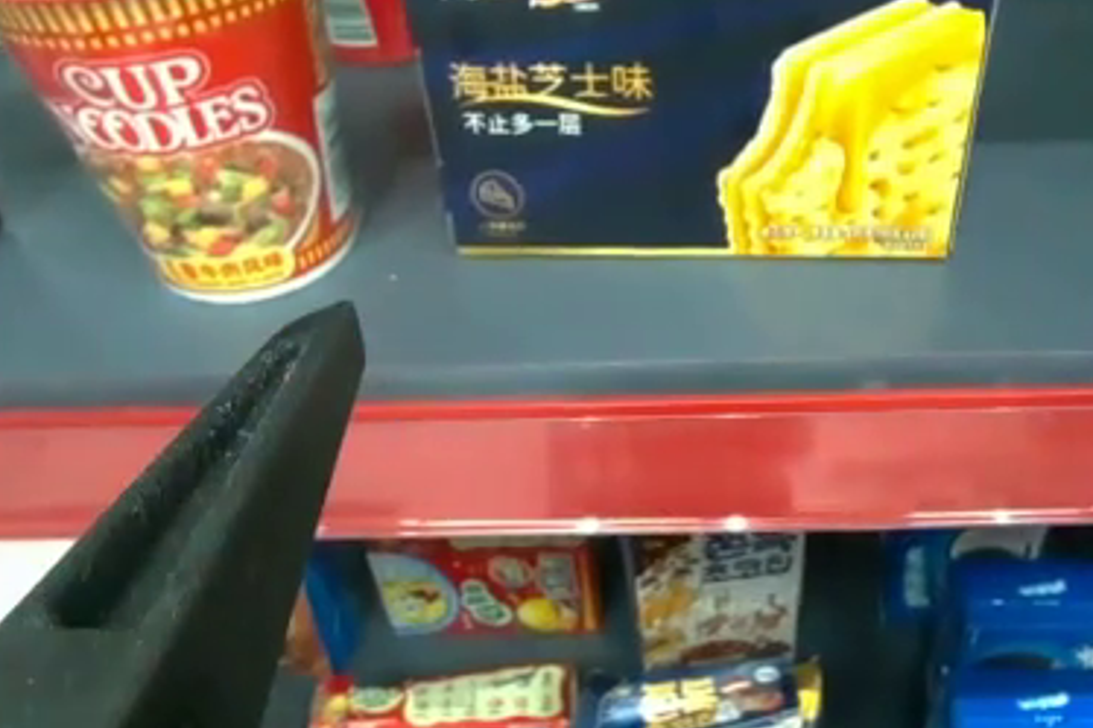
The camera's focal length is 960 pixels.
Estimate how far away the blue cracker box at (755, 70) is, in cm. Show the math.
Actual size ≈ 15.6 cm
Opposite edges: (422, 70), (986, 70)
Size in the image = 986 − 422 = 564 px
Depth = focal length × actual size / size in the image = 960 × 15.6 / 564 = 26.6 cm
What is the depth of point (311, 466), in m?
0.106
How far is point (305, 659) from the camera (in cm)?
65.2
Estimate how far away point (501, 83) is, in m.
0.270
